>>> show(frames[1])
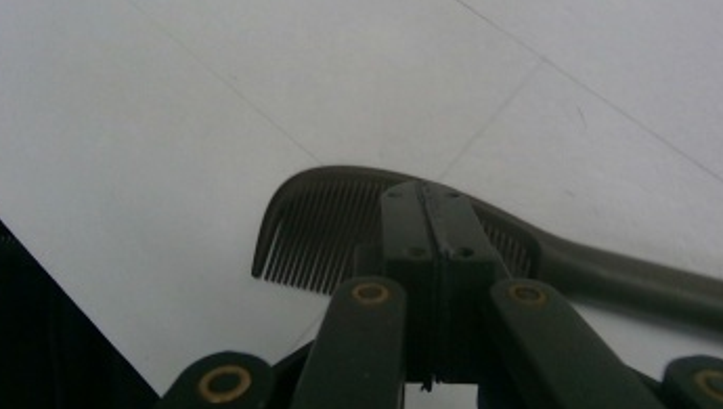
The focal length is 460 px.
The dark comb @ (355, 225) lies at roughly 0.174 m from the camera.
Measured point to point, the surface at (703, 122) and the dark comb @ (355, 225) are 0.139 m apart.
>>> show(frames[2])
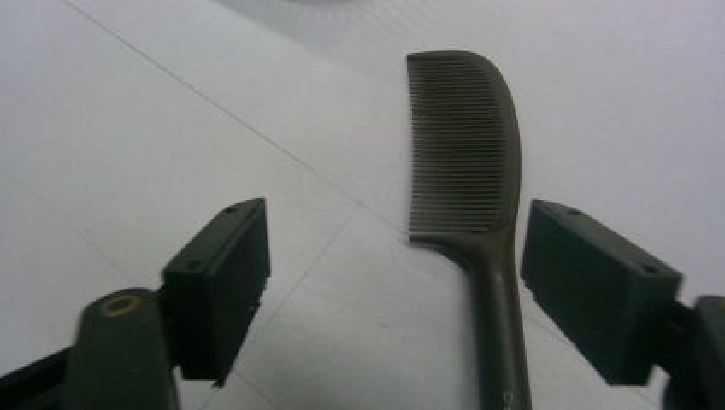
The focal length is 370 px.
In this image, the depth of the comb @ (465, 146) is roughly 0.183 m.
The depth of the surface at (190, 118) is 0.196 m.
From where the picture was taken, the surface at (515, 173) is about 0.175 m away.
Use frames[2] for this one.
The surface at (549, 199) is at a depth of 0.176 m.
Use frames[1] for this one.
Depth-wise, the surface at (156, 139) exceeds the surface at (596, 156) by 0.027 m.
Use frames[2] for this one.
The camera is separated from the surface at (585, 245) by 0.078 m.
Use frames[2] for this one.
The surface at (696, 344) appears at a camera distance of 0.061 m.
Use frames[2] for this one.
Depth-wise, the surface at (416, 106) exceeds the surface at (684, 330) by 0.129 m.
